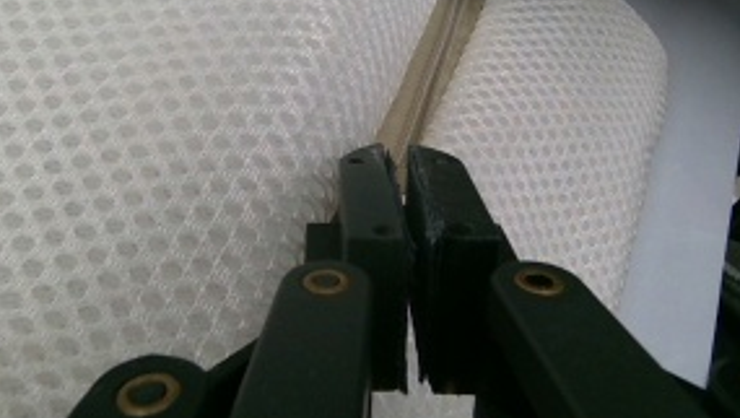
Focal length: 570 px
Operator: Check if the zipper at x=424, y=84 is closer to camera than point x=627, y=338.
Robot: No
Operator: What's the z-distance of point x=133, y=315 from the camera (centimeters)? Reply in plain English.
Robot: Relative to the camera, point x=133, y=315 sits at a depth of 9.7 cm.
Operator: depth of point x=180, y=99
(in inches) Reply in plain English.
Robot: Point x=180, y=99 lies at roughly 4.4 in from the camera.
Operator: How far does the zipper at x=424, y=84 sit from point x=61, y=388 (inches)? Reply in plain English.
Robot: As the crow flies, point x=61, y=388 to the zipper at x=424, y=84 is 4.3 in.
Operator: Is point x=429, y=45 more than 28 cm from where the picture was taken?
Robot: No
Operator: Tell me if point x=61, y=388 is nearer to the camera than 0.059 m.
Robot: No
